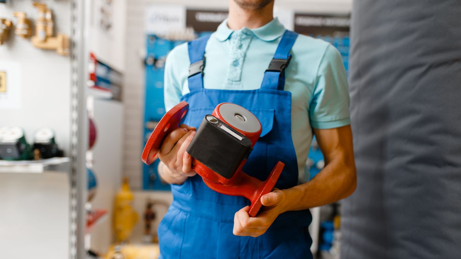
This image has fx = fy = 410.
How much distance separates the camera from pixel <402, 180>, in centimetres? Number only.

103.4

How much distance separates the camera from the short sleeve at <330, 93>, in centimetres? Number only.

104.9

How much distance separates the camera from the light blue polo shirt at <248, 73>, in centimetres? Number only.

107.4

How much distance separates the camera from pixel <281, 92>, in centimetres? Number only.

101.5

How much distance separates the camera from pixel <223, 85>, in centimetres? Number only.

107.2

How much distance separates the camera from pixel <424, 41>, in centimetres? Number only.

94.2

